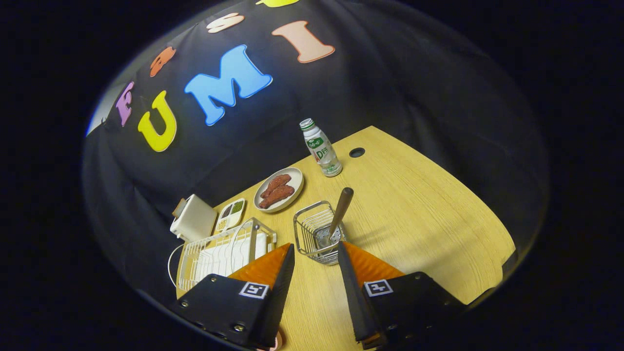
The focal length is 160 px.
the white box-shaped appliance near (x=193, y=218) range from camera (millimetres) = 490
farther one between the bench near (x=419, y=229) and the small divided tray near (x=230, y=214) = small divided tray
the small bottle near (x=321, y=147) distance from lens (millimetres) = 406
